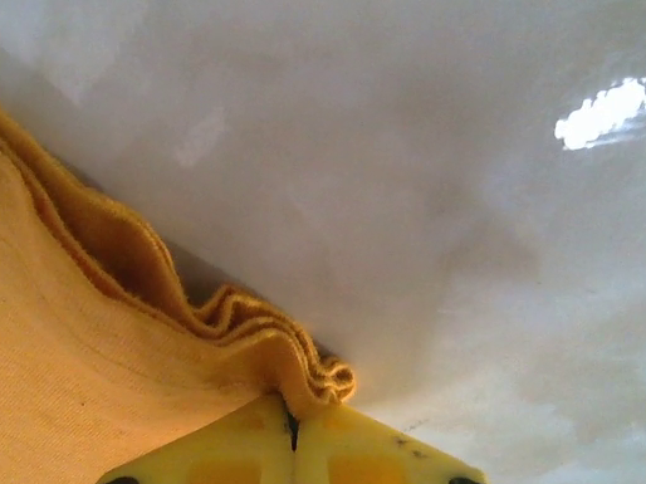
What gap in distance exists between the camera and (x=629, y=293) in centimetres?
7.7

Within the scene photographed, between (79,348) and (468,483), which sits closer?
(468,483)

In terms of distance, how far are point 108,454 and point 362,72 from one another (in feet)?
0.305

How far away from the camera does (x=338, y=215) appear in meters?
0.074

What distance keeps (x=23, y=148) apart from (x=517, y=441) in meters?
0.101

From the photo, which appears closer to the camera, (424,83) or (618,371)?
(424,83)

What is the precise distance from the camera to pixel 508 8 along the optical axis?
0.188 ft

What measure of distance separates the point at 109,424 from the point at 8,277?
3.6 cm

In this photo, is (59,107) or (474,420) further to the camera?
(474,420)

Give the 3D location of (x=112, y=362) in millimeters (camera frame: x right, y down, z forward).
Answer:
(-37, 21, 86)

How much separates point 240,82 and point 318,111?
0.43 inches

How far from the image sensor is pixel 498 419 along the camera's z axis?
94 millimetres

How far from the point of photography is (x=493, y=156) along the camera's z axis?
67mm

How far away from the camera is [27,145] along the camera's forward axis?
69 millimetres

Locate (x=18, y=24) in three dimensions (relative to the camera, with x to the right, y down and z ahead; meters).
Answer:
(-0.040, -0.029, 0.062)

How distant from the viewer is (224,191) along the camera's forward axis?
0.073 meters

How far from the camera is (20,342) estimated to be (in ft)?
0.286

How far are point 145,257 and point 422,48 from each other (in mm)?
51

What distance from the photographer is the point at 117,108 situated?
0.222 feet

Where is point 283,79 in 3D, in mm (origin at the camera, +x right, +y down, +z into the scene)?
(-5, -21, 64)

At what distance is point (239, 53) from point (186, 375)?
55 mm
